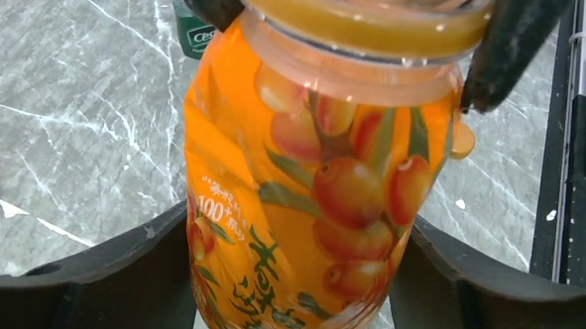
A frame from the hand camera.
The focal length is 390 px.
> How far are the fingers' ends from the orange bottle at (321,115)?
9.9 centimeters
